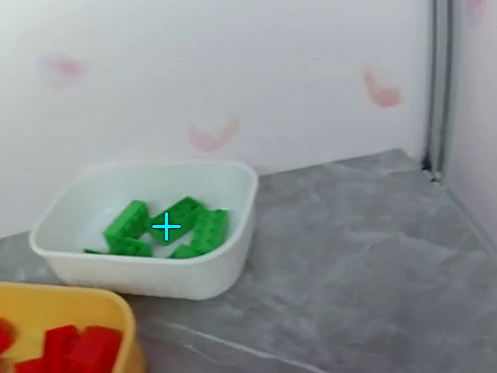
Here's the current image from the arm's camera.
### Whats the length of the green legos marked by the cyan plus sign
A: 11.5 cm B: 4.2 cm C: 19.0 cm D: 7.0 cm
D

